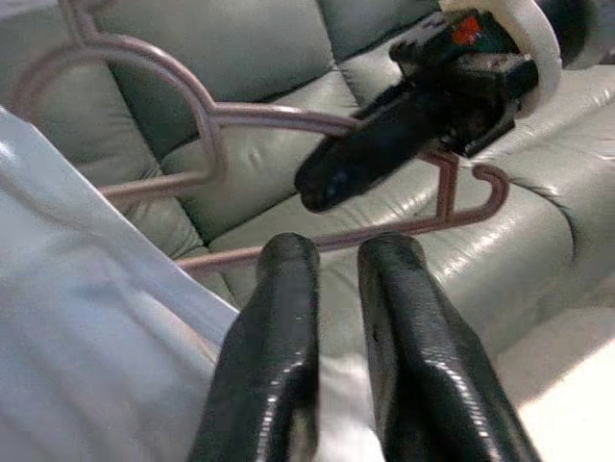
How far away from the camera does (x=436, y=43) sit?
0.169m

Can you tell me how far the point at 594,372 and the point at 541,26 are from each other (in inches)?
35.69

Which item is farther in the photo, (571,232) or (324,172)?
(571,232)

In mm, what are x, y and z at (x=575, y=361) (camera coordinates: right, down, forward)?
(568, 283, 830)

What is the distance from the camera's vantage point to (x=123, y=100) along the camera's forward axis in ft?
2.826

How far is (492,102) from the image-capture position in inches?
6.15

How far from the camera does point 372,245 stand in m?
0.092

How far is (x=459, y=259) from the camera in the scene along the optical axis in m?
0.632

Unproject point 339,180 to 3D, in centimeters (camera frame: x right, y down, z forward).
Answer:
(1.4, -2.4, 18.5)

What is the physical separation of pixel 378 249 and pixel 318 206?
104 millimetres

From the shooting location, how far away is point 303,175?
0.196 metres

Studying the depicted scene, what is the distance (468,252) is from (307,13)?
695 mm

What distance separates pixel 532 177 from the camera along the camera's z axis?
0.730 metres

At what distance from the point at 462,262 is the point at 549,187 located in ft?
0.787

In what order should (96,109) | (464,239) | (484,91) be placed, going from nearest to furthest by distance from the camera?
1. (484,91)
2. (464,239)
3. (96,109)

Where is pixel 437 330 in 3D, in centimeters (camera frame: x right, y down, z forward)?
(2.0, 1.6, 6.1)

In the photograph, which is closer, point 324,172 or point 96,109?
point 324,172

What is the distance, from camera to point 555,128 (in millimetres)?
851

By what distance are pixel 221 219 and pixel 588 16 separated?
0.805m

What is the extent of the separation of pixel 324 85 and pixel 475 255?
597 millimetres

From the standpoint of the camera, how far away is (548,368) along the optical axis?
2.737 feet

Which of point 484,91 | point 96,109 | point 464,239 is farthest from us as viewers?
point 96,109
